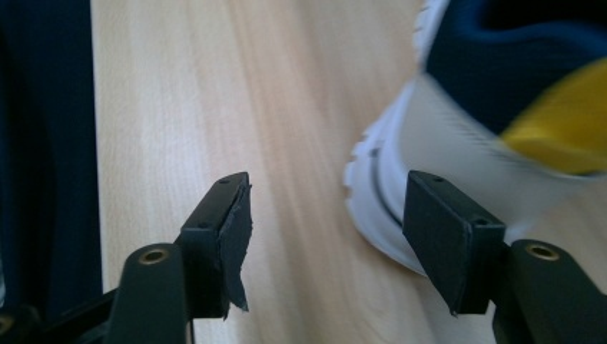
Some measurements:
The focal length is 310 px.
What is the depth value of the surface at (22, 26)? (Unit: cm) Around 25.3cm.
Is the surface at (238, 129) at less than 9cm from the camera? No
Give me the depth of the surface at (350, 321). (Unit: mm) It's about 137mm away.
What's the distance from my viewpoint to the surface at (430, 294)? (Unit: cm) It's about 14.2cm away.
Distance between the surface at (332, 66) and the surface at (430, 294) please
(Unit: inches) Around 5.3in.
